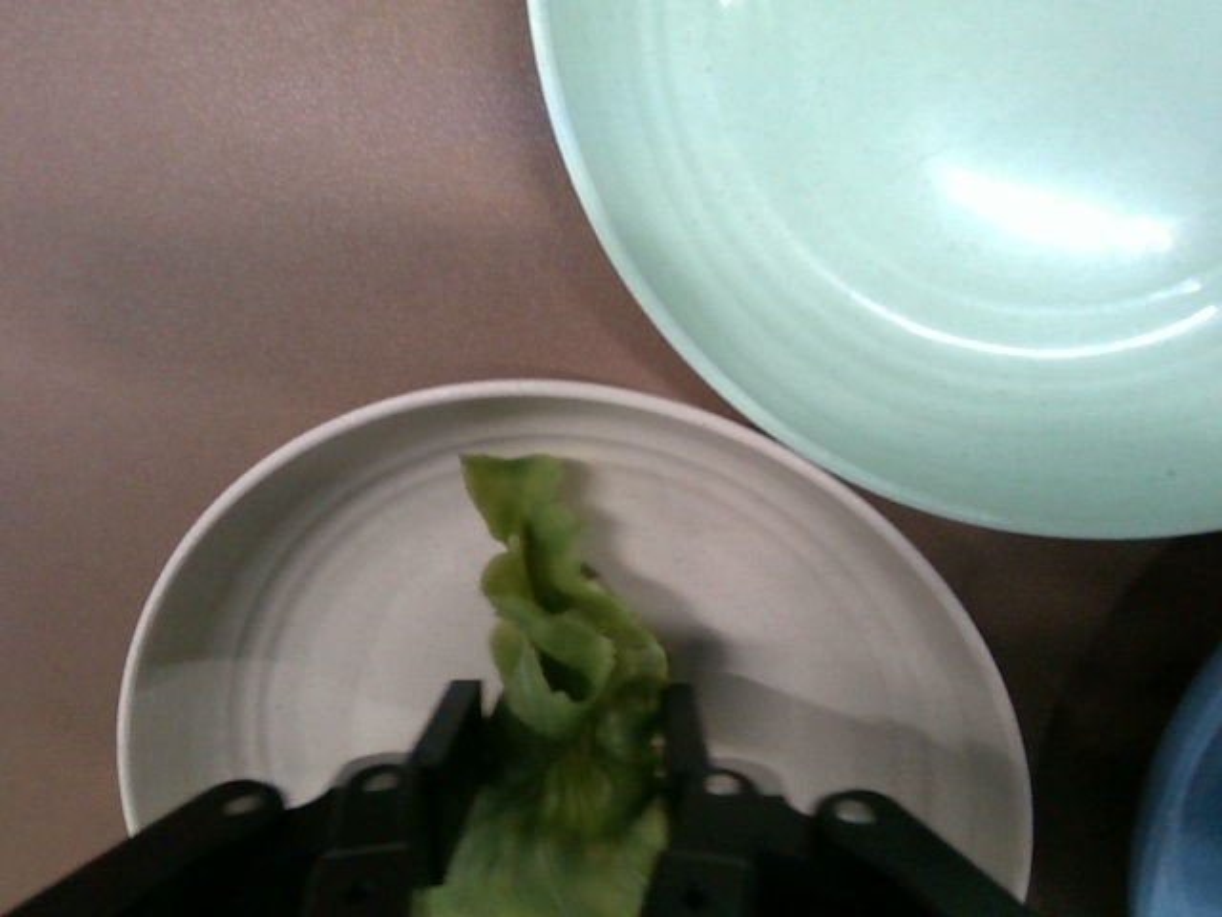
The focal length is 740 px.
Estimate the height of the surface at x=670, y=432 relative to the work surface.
Its height is 1.6 centimeters.
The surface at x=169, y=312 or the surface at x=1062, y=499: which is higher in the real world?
The surface at x=1062, y=499 is higher.
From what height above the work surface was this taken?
It's 15.6 centimeters up.
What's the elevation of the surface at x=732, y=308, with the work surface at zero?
Its height is 1.9 centimeters.
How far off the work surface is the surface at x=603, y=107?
It's 2.2 centimeters up.
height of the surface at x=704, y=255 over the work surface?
Its height is 1.8 centimeters.
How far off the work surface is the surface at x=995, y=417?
Its height is 1.6 centimeters.
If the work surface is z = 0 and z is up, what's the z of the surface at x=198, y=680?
Its height is 1.6 centimeters.
